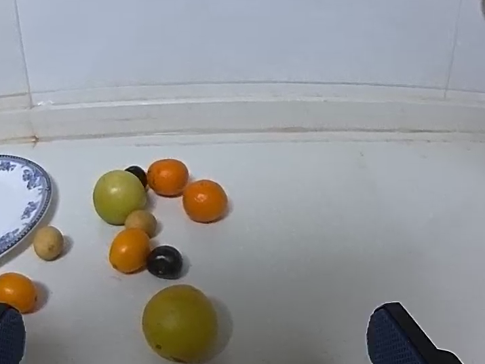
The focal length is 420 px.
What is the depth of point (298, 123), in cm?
53.8
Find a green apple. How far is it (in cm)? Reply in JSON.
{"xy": [120, 195], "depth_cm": 36.8}
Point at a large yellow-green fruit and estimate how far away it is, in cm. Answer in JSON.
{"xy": [180, 322], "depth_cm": 24.1}
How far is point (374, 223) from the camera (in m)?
0.378
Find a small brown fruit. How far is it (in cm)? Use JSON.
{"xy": [48, 242], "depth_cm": 33.4}
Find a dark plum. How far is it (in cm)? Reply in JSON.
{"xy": [165, 260], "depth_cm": 31.6}
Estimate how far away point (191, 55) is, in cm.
50.3
